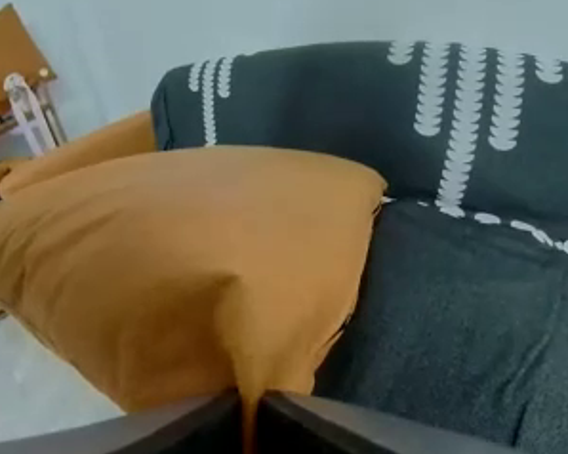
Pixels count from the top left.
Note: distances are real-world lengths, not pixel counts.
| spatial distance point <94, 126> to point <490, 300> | 1619 mm |
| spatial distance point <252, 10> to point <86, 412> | 1192 mm |
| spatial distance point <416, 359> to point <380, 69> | 520 mm |
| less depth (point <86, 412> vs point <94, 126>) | Point <86, 412> |
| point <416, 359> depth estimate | 302 mm |
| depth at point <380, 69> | 540 mm |
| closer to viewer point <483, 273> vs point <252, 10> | Point <483, 273> |
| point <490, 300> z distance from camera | 356 mm |
